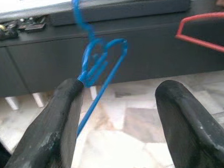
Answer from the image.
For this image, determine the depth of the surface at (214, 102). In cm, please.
Depth: 113.6 cm.

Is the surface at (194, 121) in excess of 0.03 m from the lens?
Yes.

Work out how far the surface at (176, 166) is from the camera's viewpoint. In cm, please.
I'd estimate 7.7 cm.

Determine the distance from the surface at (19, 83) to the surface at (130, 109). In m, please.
0.702 m or so.

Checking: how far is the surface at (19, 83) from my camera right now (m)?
0.922 m, roughly.

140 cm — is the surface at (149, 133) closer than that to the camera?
Yes.

